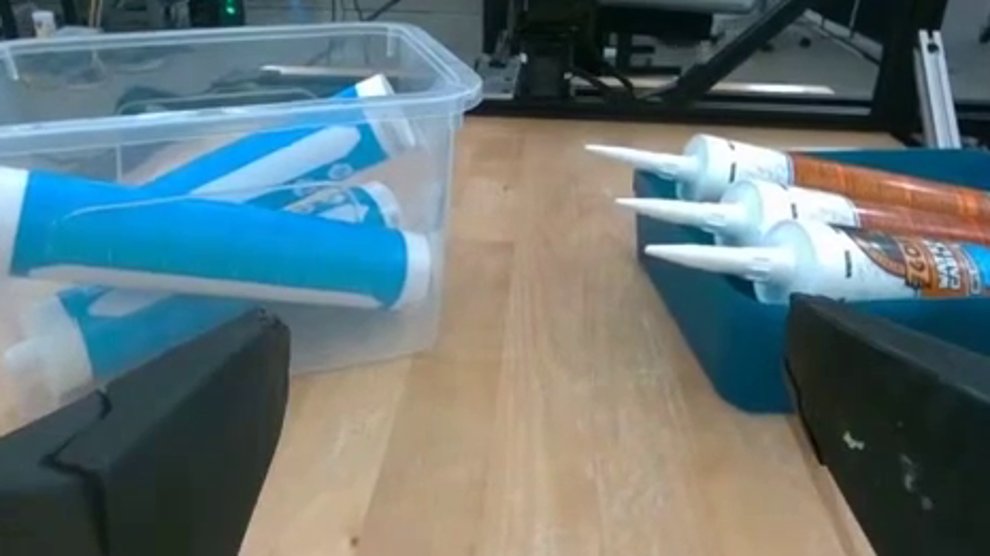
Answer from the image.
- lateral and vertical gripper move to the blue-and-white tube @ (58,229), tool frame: left by 0.180 meters, down by 0.054 meters
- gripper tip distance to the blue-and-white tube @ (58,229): 0.249 meters
